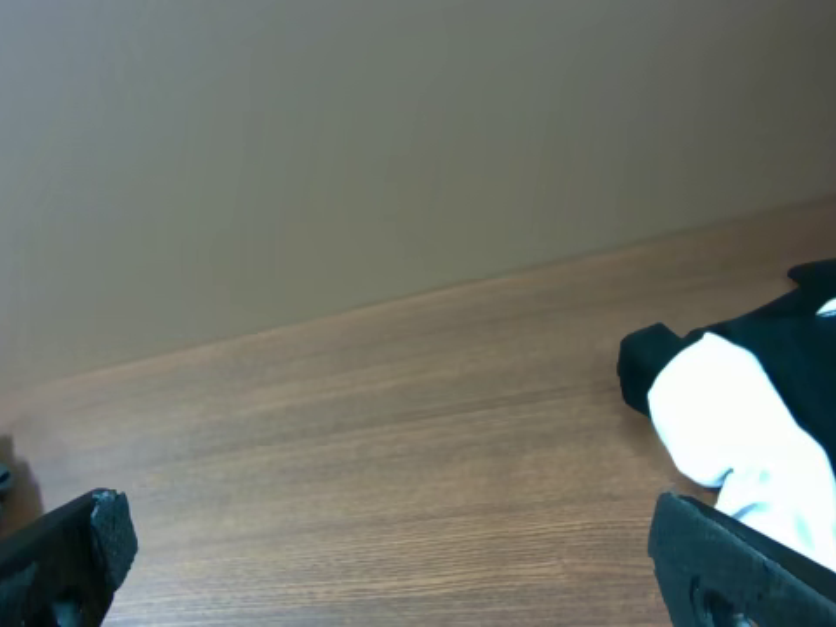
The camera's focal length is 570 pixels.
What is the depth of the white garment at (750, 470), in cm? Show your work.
True size ≈ 4.7 cm
Opposite edges: (720, 493), (803, 432)
Size in the image = sqrt((803 - 720)^2 + (493 - 432)^2) = 103 px
Depth = focal length * true size / size in the image = 570 * 4.7 / 103 = 26.0 cm
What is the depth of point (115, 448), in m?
0.545
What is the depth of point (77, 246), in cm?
65.8
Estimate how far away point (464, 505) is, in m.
0.343
